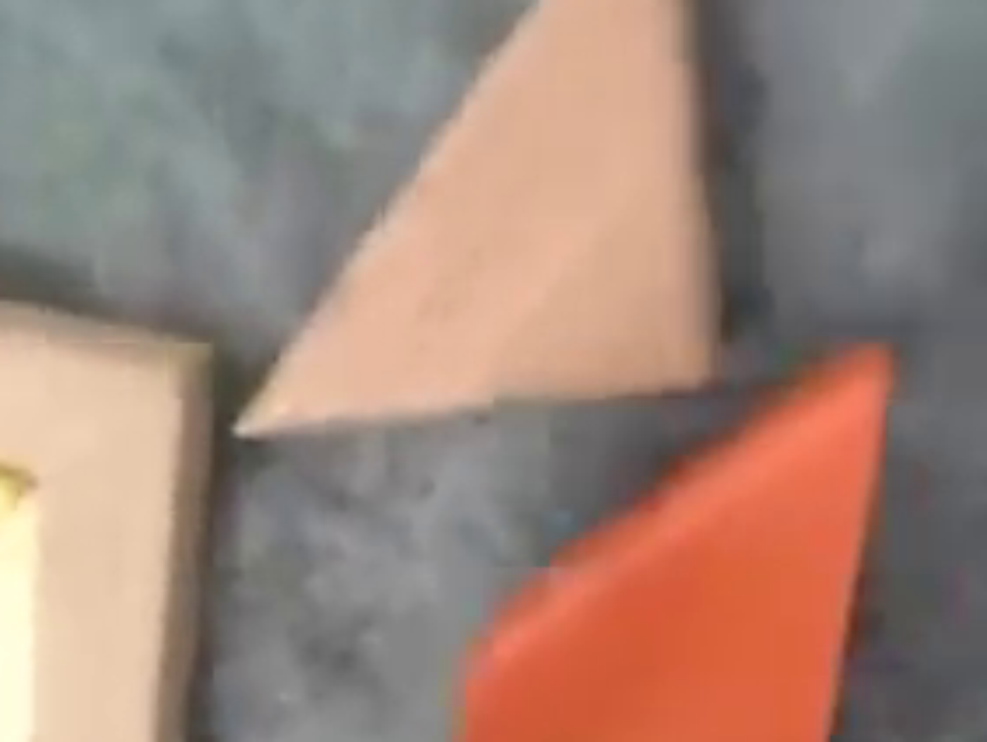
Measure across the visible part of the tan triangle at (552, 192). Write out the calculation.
Physical size: about 2.2 cm
Edge pixels: (449, 120), (718, 310)
Apparent size = sqrt((718 - 449)^2 + (310 - 120)^2) = 329 px
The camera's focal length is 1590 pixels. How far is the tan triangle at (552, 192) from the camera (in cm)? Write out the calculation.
Distance from the camera = focal length * physical size / apparent size = 1590 * 2.2 / 329 = 10.6 cm
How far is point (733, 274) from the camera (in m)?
0.112
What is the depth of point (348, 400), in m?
0.109
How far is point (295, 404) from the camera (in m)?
0.109
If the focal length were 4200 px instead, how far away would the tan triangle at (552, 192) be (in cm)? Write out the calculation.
Distance from the camera = focal length * physical size / apparent size = 4200 * 2.2 / 329 = 28.1 cm
